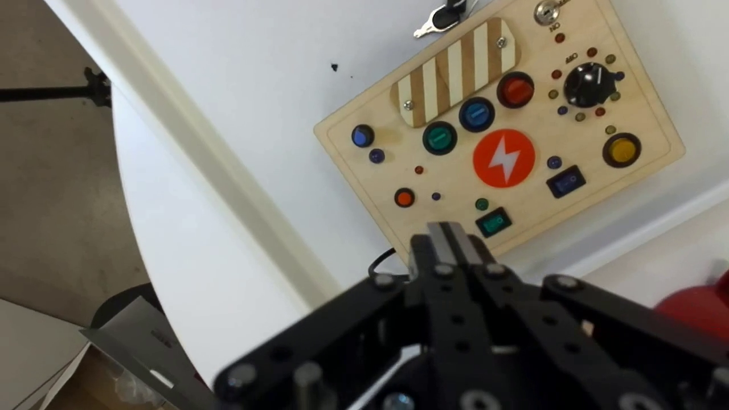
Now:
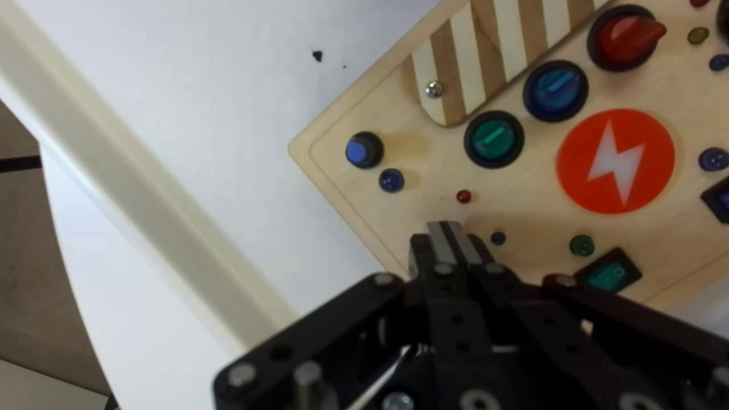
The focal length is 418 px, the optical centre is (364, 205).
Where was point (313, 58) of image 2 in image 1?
[331, 69]
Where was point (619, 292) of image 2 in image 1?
[500, 232]
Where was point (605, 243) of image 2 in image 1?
[494, 203]
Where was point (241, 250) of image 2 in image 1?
[265, 191]
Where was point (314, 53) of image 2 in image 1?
[332, 65]
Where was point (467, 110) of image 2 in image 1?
[426, 119]
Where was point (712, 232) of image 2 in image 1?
[550, 201]
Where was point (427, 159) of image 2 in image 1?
[400, 145]
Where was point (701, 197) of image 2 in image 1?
[546, 182]
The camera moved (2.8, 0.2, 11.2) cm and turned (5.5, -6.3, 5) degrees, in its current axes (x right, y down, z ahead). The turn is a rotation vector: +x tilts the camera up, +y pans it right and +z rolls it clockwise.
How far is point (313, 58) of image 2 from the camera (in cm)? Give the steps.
Same point in image 1: (331, 69)
Lens distortion: small
With the camera's turn undone = (331, 69) rotated by (-5.5, 6.3, -5) degrees = (368, 114)
Shift in y = 114 - 58 = 56 px
Pixels from centre = 114 - 205 = -91 px
Depth = (focal length × move down - pixels from centre × move ahead) / shift = (418 × 0.2 - (-91) × 11.2) / 56 = (83.6 - (-1019.2)) / 56 = 1102.8 / 56 = 19.7 cm
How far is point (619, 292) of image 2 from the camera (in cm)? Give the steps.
Same point in image 1: (500, 232)
Lens distortion: small
With the camera's turn undone = (500, 232) rotated by (-5.5, 6.3, -5) degrees = (558, 260)
Shift in x = 558 - 619 = -61 px
Pixels from centre = 558 - 364 = 194 px
Depth = (focal length × move right - pixels from centre × move ahead) / shift = (418 × 2.8 - 194 × 11.2) / (-61) = (1170.4 - 2172.8) / (-61) = -1002.4 / (-61) = 16.4 cm
